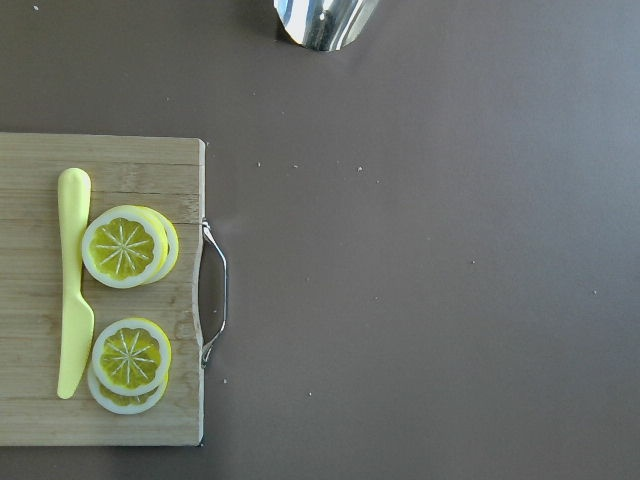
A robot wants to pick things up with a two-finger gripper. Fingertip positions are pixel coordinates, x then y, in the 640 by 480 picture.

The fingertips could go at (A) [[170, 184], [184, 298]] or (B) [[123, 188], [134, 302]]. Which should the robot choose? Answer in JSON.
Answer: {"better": "B", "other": "slips"}

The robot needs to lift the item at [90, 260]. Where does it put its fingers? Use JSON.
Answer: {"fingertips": [[119, 191], [144, 299]]}

